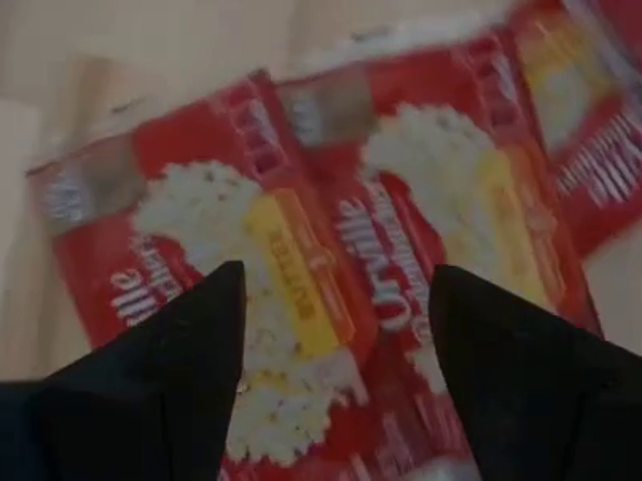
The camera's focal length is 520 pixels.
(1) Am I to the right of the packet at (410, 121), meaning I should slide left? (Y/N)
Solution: N
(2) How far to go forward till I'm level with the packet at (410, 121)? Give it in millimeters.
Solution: About 113 mm, forward only.
